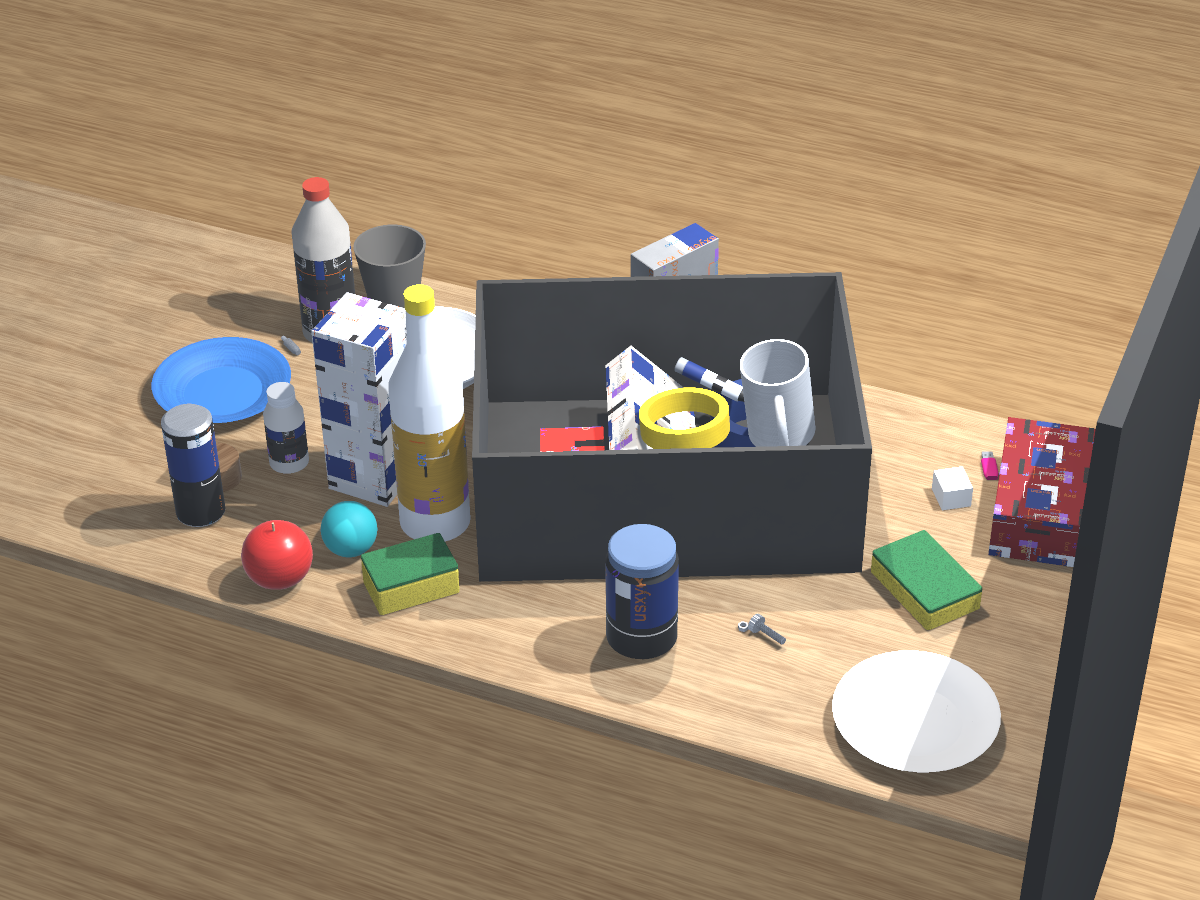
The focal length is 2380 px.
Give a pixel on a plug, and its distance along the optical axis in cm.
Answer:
(989, 466), 261.1 cm

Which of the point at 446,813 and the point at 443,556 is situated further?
the point at 446,813

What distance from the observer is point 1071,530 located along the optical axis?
8.088ft

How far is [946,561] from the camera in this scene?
2.461 metres

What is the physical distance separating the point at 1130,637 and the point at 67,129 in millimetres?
2549

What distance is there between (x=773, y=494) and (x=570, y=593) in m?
0.237

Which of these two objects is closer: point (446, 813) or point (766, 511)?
point (766, 511)

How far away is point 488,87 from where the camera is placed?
14.652 feet

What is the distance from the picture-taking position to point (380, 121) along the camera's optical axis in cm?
437.9

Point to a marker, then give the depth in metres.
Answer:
[709,379], 2.632 metres

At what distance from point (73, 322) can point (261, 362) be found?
25.4cm

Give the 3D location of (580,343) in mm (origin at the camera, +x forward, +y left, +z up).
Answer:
(2660, 22, 119)

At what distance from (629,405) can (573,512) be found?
178 millimetres

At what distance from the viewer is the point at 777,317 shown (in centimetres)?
264.4

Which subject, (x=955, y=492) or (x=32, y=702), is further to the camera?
(x=32, y=702)

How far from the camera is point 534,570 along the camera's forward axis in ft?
8.138

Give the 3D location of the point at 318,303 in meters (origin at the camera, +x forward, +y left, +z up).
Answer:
(2.760, 0.326, 0.170)

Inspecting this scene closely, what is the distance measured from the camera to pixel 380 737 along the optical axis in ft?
10.511

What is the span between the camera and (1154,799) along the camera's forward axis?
3107mm
